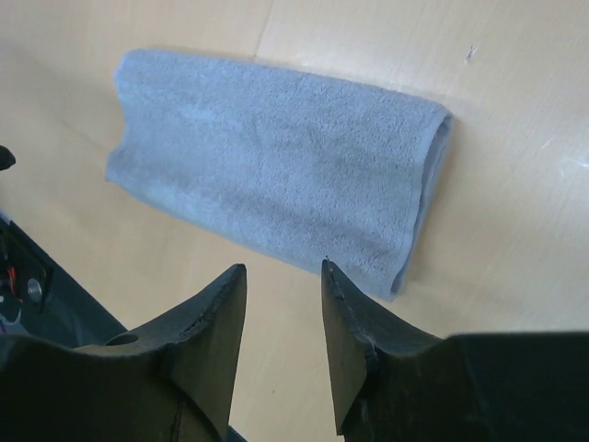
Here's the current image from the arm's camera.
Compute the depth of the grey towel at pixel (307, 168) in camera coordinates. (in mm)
It's 241 mm away.
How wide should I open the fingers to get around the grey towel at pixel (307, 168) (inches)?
Best guess: 4.9 in.
